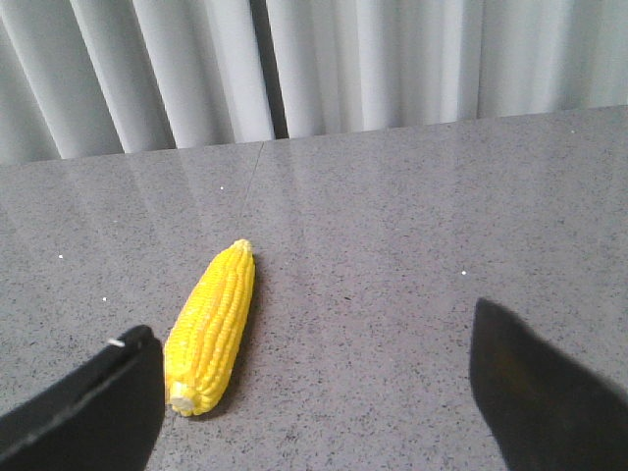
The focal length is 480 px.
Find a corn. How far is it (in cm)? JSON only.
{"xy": [201, 345], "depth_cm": 33.3}
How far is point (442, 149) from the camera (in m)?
0.64
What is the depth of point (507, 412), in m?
0.10
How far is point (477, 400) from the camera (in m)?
0.12
